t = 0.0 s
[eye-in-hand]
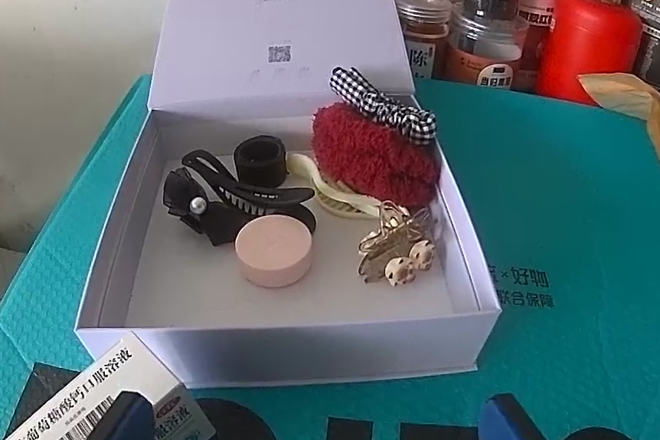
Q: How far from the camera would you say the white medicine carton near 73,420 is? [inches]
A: 6.9 inches or so.
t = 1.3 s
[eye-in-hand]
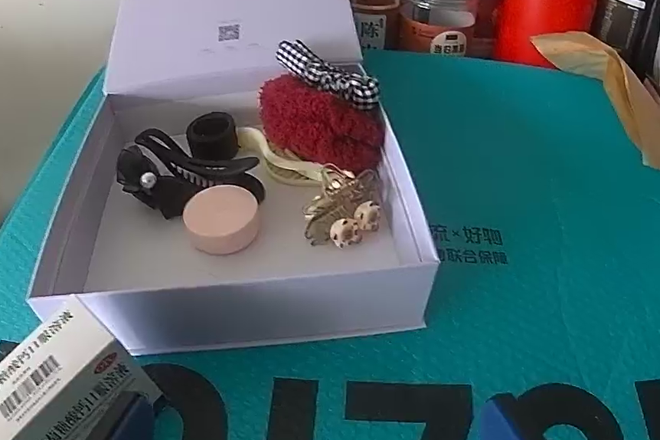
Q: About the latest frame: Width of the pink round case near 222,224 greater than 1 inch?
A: Yes.
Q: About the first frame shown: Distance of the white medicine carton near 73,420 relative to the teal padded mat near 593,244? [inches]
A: Looks like 15.1 inches.
